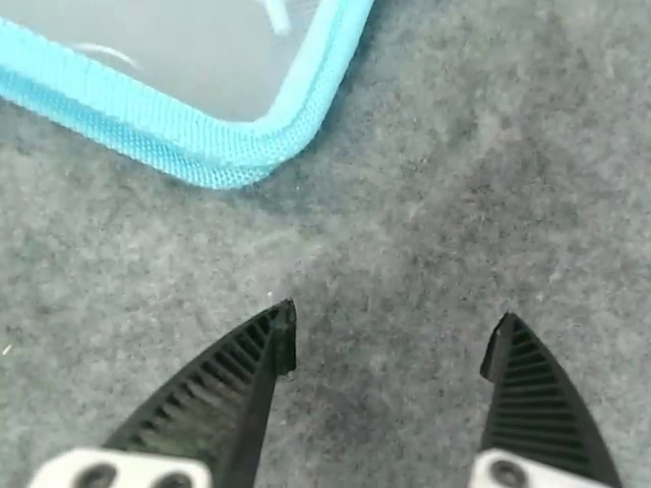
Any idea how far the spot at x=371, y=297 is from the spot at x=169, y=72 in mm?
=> 91 millimeters
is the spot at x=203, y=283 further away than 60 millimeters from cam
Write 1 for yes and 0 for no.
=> 1
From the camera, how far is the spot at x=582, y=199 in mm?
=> 151 millimeters
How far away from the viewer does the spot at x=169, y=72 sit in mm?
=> 139 millimeters
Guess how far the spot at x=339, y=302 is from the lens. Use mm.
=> 138 millimeters
